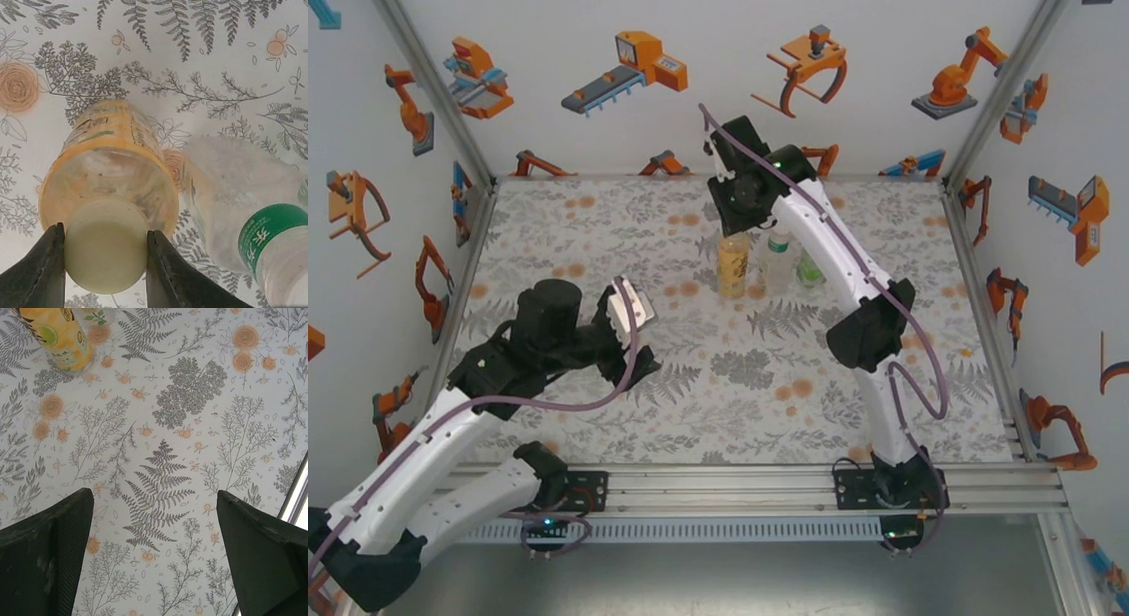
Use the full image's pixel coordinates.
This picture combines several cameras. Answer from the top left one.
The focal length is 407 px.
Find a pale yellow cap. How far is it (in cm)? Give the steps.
Position in the image: (105, 248)
Endpoints: (106, 198), (106, 294)
Apparent size = 294 − 198 = 96 px
True size ≈ 3.5 cm
Depth = focal length × true size / apparent size = 407 × 3.5 / 96 = 14.8 cm
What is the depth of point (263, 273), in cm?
17.4
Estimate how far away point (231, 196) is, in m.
0.220
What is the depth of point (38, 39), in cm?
32.1
